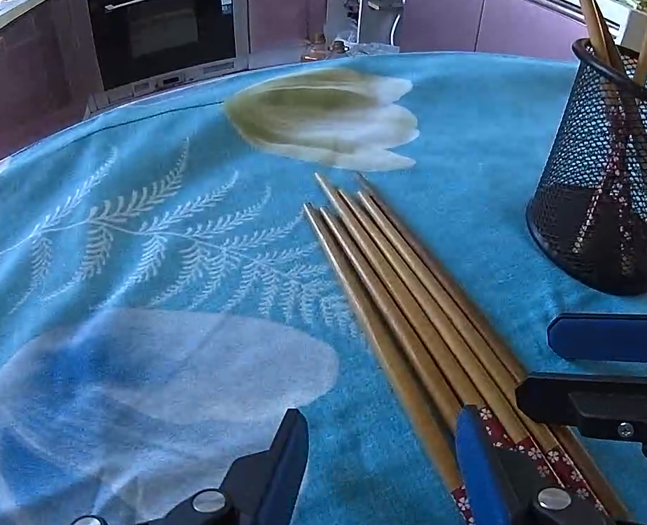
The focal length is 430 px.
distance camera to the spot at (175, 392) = 143 millimeters
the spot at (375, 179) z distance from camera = 231 millimeters
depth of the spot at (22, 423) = 131 millimeters
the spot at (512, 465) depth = 81 millimeters
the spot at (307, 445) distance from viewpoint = 118 millimeters
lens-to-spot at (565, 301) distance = 170 millimeters
